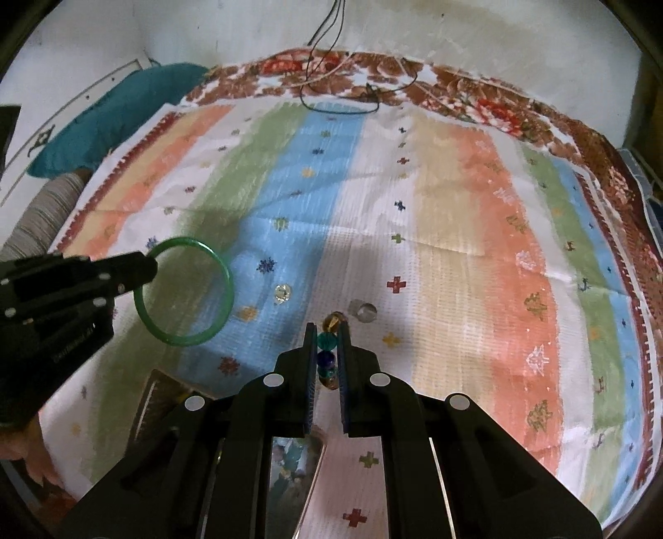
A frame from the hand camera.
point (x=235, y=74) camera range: 63.5 cm
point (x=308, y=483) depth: 15.9 cm
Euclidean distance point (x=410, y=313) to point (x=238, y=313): 17.5 cm
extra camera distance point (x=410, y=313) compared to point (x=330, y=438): 5.8 cm
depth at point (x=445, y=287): 25.6 cm
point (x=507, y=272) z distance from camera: 26.4 cm
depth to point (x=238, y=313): 25.0 cm
